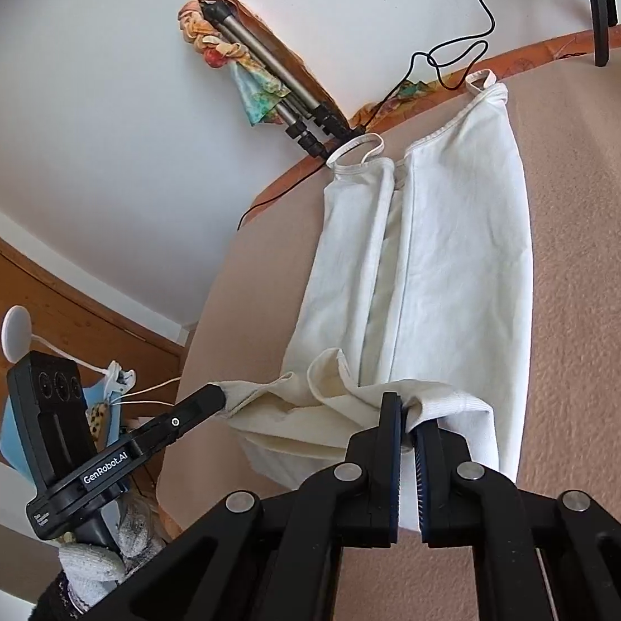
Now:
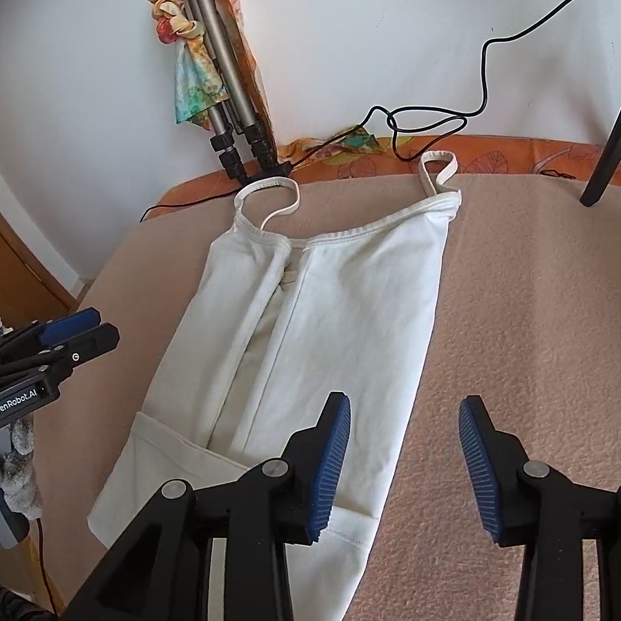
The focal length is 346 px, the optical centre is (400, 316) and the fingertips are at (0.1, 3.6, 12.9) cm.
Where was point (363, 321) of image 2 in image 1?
[470, 176]
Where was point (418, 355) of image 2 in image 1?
[518, 181]
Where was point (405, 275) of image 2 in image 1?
[488, 138]
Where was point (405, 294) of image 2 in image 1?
[493, 148]
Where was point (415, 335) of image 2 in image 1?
[512, 167]
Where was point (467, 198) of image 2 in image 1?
[511, 89]
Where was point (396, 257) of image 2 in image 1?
[477, 131]
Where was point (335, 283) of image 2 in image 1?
[439, 166]
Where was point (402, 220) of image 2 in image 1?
[470, 111]
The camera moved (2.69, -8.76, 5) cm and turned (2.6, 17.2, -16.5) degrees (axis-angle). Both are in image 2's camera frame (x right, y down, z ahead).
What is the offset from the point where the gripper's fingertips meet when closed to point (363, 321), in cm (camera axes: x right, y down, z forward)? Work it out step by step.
Match in image 1: (470, 176)
Lens distortion: too large to triangulate
Depth by eye: about 20.2 cm
Right of the camera = (x - centre x) * depth / focal length = (363 - 400) * 20.2 / 346 = -2.2 cm
Down from the camera = (y - centre y) * depth / focal length = (321 - 316) * 20.2 / 346 = 0.3 cm
Offset = (right, down, depth) - fingertips = (-2.2, 0.3, 20.2) - (0.1, 3.6, 12.9) = (-2.3, -3.3, 7.3) cm
Is that point where the fingertips would close? no
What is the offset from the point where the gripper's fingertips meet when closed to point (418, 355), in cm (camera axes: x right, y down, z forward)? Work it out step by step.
Match in image 1: (518, 181)
Lens distortion: too large to triangulate
Depth by eye: about 19.0 cm
Right of the camera = (x - centre x) * depth / focal length = (418 - 400) * 19.0 / 346 = 1.0 cm
Down from the camera = (y - centre y) * depth / focal length = (355 - 316) * 19.0 / 346 = 2.1 cm
Offset = (right, down, depth) - fingertips = (1.0, 2.1, 19.0) - (0.1, 3.6, 12.9) = (0.9, -1.5, 6.1) cm
Is that point where the fingertips would close? no
